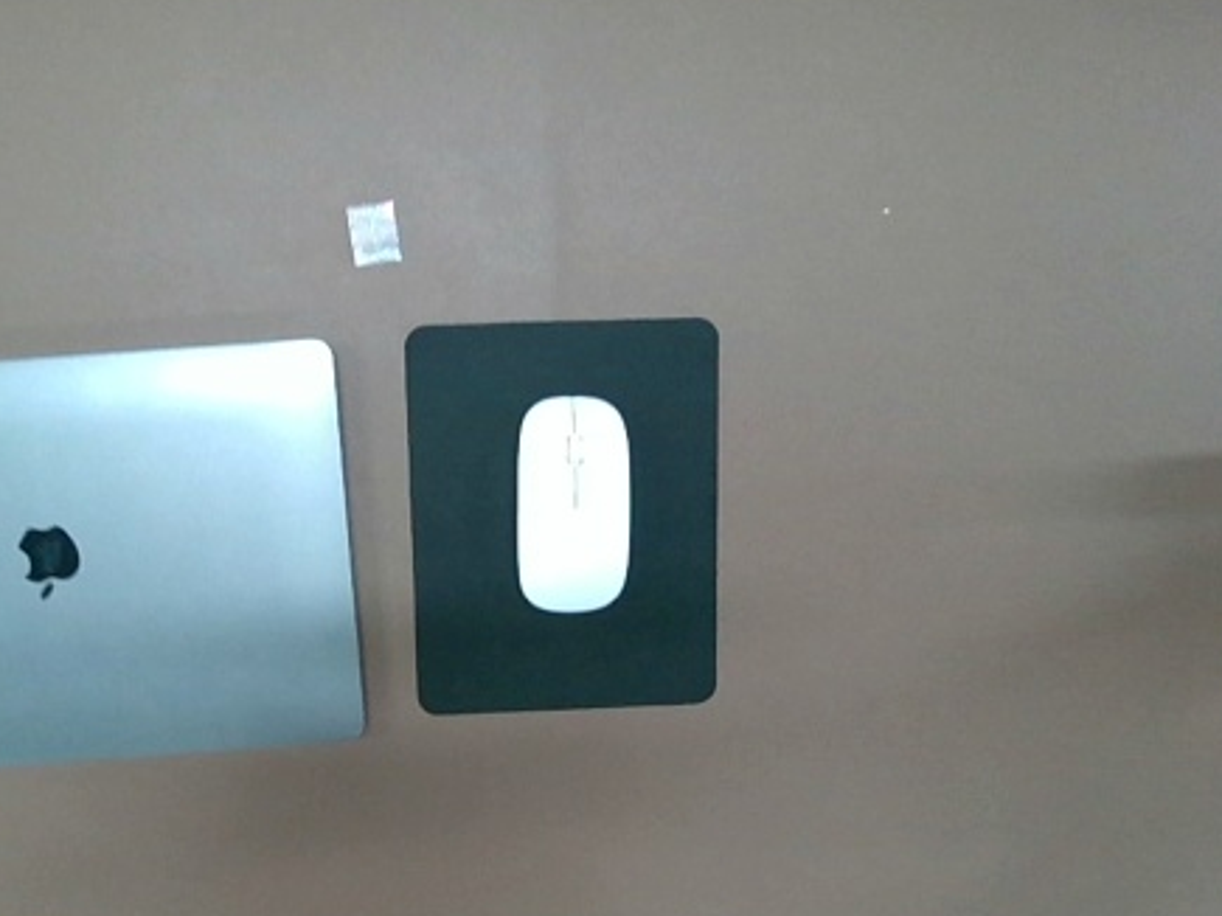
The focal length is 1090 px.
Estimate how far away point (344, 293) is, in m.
0.554
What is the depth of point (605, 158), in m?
0.549
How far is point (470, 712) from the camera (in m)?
0.592
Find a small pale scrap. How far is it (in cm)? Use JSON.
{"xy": [372, 220], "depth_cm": 54.8}
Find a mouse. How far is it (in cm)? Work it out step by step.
Pixel: (571, 436)
Edge pixels: (574, 397), (574, 613)
Size in pixels = 613 - 397 = 216 px
Actual size ≈ 11.5 cm
Depth = focal length * actual size / size in pixels = 1090 * 11.5 / 216 = 58.0 cm
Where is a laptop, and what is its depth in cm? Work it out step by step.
Pixel: (60, 557)
Edge pixels: (32, 361), (62, 759)
Size in pixels = sqrt((62 - 32)^2 + (759 - 361)^2) = 399 px
Actual size ≈ 20.9 cm
Depth = focal length * actual size / size in pixels = 1090 * 20.9 / 399 = 57.1 cm
